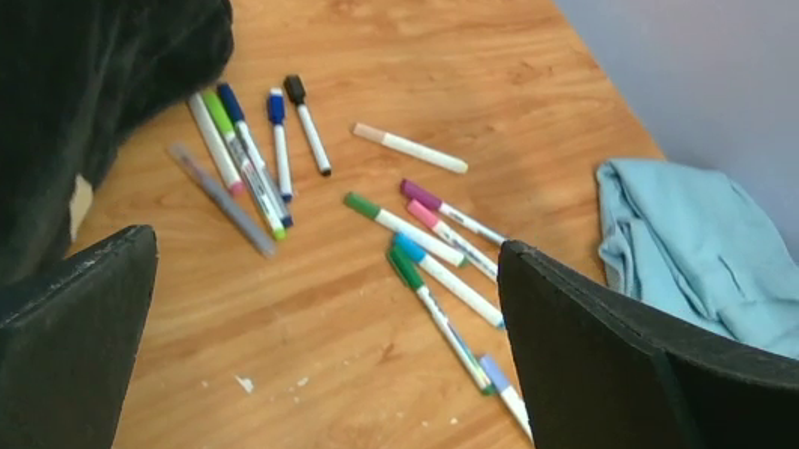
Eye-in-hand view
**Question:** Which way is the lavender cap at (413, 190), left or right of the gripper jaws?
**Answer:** The lavender cap at (413, 190)? right.

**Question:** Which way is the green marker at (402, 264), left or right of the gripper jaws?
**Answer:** The green marker at (402, 264)? right.

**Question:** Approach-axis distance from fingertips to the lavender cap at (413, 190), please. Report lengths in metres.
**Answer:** About 0.254 m along the axis.

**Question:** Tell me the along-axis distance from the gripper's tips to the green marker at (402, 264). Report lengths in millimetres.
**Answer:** Approx. 179 mm.

